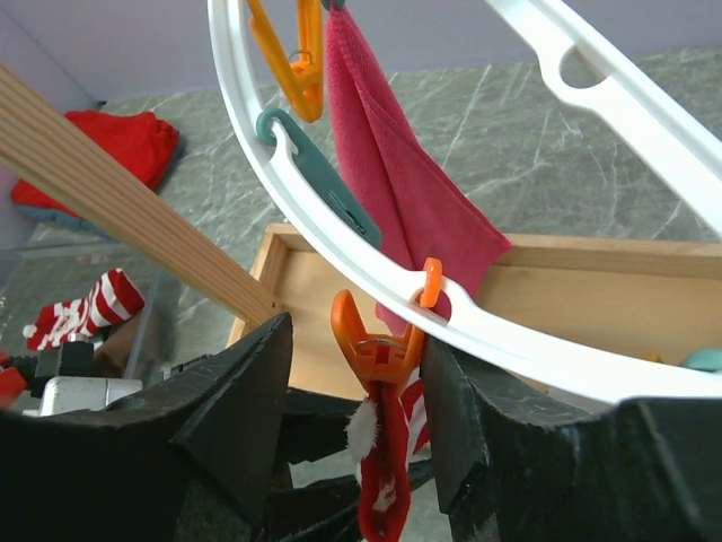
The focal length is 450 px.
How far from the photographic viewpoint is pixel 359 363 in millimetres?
146

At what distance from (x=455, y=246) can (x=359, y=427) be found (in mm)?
297

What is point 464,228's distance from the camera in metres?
0.42

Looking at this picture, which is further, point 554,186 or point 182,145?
point 182,145

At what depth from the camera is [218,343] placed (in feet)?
1.95

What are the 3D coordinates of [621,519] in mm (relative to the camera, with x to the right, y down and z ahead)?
(20, 20, 35)

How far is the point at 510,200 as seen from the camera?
22.70 inches

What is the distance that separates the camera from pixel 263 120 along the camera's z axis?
155 millimetres

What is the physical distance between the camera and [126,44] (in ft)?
2.62

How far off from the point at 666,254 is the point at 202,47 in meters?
0.78

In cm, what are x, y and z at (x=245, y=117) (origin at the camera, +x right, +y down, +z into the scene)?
(-4.4, -5.4, 15.7)

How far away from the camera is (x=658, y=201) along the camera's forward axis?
0.53m

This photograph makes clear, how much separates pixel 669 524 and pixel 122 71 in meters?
1.05

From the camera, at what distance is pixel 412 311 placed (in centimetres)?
11.7

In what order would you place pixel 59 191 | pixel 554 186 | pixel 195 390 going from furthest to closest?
1. pixel 554 186
2. pixel 59 191
3. pixel 195 390

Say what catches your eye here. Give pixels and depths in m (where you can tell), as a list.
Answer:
- tray (608, 299): 0.485 m
- white hanger (530, 339)
- orange clip (378, 350): 0.147 m

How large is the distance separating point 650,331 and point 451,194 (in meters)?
0.28

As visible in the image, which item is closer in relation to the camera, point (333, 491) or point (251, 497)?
point (251, 497)
